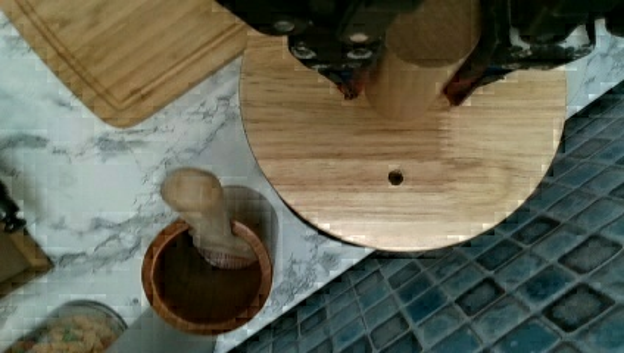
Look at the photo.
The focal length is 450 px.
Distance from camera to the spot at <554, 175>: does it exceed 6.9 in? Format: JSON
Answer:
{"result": true}
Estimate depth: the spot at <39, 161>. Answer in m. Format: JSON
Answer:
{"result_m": 0.447}
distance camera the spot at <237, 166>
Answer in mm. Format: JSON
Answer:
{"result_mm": 459}
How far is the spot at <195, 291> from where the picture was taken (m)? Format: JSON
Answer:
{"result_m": 0.371}
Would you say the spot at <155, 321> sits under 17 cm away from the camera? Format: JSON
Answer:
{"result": false}
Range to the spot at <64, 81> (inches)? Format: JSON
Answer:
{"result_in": 16.6}
